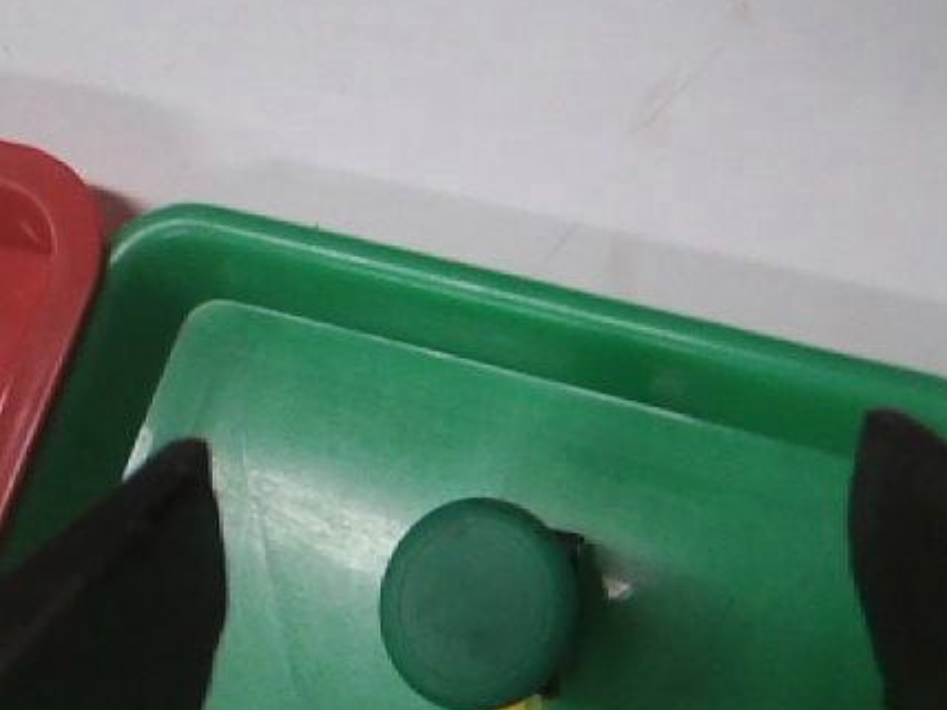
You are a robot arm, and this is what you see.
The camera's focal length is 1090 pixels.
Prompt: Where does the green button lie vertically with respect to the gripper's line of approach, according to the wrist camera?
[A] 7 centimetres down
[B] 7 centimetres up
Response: [A]

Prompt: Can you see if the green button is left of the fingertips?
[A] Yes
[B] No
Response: [A]

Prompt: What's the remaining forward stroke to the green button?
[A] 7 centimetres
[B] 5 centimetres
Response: [A]

